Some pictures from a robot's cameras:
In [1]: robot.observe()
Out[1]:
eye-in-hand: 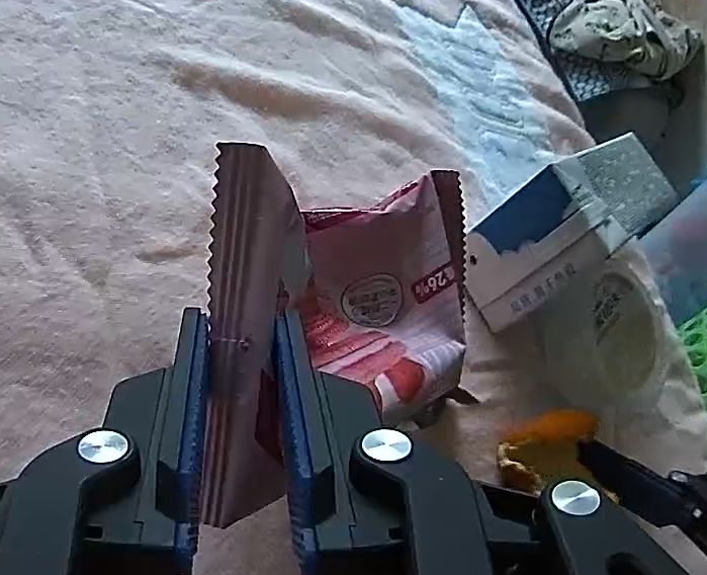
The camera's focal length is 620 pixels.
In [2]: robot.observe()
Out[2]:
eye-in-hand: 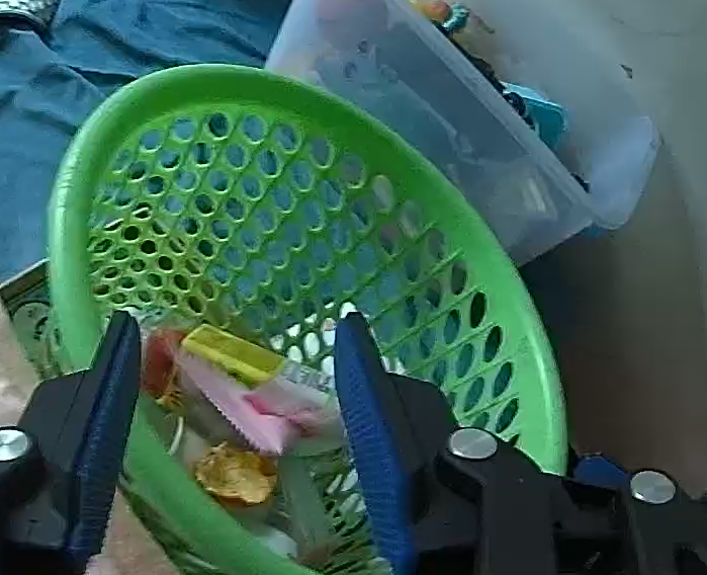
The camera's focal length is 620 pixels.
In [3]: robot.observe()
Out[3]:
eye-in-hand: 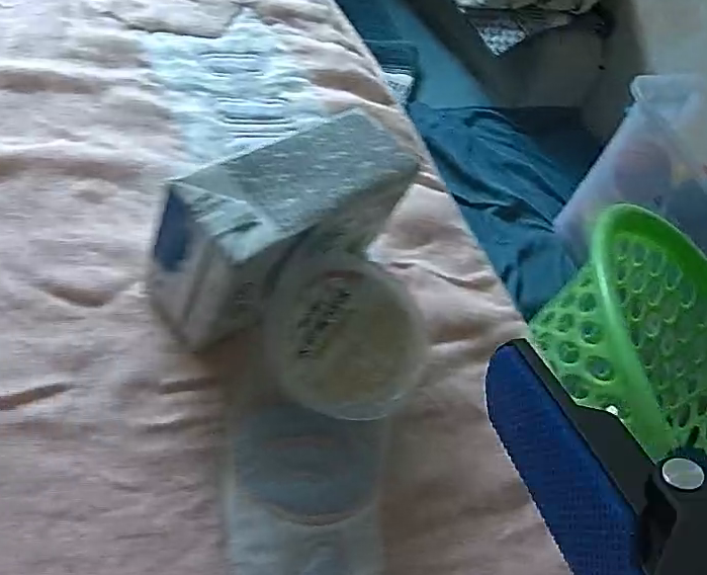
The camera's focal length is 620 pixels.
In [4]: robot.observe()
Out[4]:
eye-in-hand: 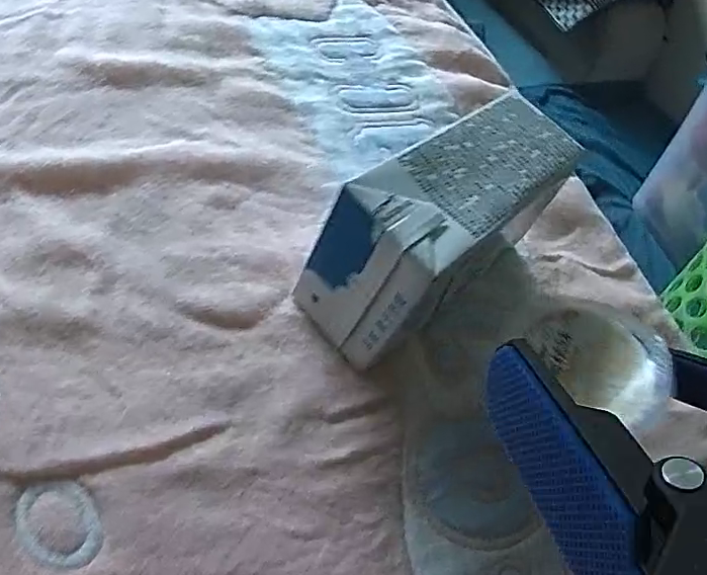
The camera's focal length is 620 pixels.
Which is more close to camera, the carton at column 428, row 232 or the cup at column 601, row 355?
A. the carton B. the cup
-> A.
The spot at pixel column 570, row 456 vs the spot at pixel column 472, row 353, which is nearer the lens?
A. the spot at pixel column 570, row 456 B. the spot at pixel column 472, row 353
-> A.
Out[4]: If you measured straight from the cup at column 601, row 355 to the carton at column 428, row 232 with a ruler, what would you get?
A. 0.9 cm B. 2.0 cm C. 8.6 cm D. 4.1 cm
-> C.
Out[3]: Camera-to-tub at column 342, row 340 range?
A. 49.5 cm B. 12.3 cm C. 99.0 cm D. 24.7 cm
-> D.
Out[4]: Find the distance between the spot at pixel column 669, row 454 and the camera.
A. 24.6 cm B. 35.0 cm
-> A.
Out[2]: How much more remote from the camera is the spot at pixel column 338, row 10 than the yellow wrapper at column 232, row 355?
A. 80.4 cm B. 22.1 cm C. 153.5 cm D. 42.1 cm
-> B.
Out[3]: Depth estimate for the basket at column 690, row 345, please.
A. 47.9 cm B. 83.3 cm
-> A.
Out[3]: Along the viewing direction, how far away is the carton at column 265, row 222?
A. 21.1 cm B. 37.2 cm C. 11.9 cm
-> A.
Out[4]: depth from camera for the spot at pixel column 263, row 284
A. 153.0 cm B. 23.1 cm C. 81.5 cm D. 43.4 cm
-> B.
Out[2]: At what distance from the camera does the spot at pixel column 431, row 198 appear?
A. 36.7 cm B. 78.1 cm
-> A.
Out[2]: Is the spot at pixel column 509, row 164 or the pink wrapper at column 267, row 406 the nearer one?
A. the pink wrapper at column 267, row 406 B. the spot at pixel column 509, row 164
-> A.
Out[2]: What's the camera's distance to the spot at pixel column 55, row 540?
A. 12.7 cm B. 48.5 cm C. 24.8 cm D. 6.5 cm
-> D.
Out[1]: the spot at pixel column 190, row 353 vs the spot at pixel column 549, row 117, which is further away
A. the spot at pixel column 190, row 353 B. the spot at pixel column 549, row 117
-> B.
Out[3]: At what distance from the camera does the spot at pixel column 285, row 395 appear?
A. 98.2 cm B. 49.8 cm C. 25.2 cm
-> C.
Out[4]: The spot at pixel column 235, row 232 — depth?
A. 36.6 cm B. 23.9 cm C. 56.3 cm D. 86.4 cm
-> B.
